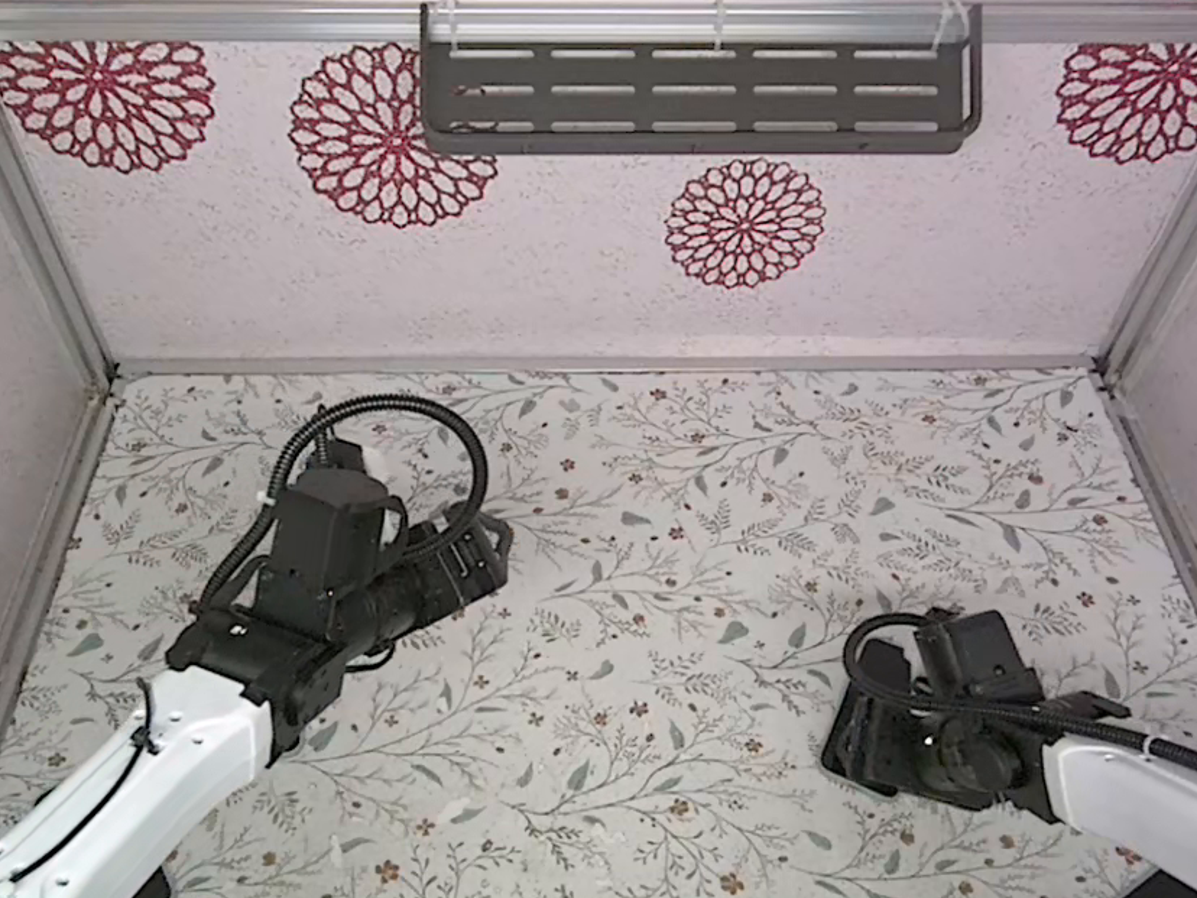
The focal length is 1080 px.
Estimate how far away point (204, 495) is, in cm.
112.4
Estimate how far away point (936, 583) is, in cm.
105.4
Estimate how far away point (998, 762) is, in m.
0.668
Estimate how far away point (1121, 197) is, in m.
1.125
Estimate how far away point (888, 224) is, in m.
1.145
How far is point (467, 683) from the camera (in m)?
0.982
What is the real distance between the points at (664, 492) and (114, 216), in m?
0.637
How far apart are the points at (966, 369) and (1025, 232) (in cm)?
16.9
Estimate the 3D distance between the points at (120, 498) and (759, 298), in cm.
73.0
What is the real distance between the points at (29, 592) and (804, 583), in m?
0.784
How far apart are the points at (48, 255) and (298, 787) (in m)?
0.619
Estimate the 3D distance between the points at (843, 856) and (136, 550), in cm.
72.5
